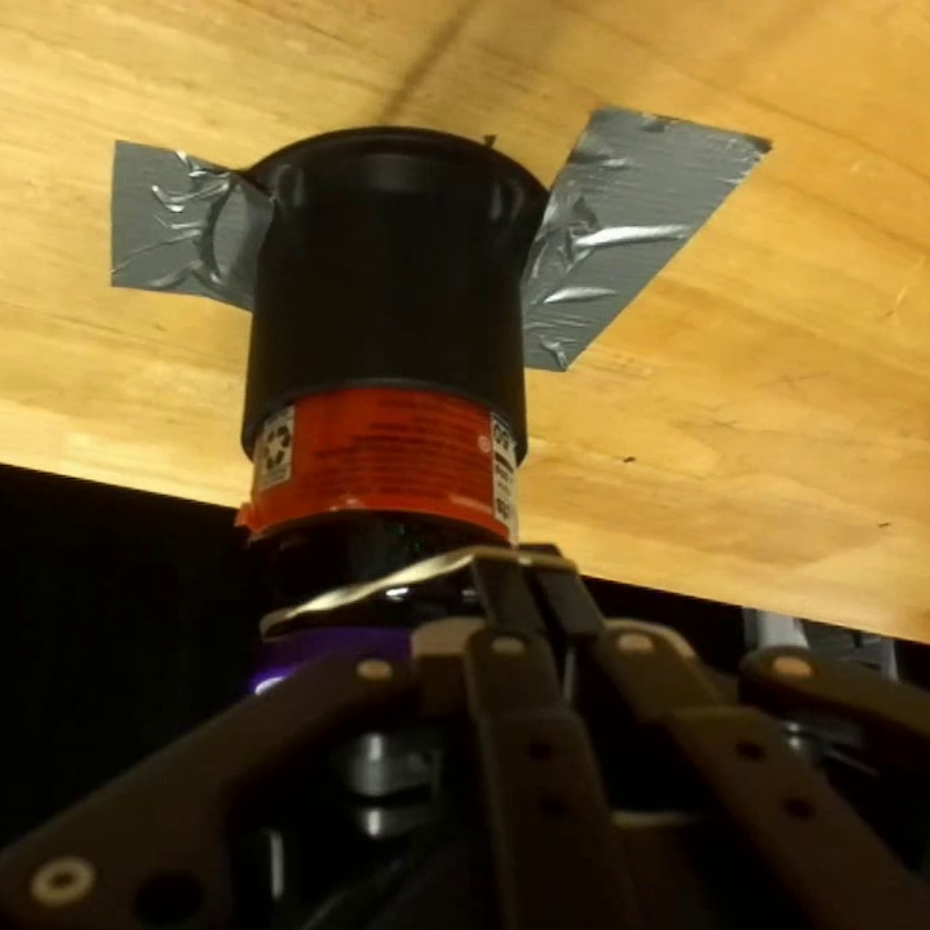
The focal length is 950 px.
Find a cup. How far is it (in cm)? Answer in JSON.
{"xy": [388, 284], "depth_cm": 24.2}
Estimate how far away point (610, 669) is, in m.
0.13
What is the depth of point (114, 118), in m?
0.24
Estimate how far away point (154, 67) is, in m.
0.23
